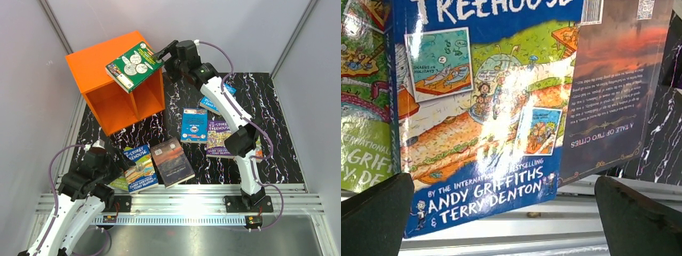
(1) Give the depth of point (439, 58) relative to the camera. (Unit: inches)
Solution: Roughly 7.4 inches from the viewpoint.
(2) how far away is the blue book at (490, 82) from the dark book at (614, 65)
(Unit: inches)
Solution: Close to 6.3 inches.
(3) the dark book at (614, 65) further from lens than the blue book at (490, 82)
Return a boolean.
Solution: true
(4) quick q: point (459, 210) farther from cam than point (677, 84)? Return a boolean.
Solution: false
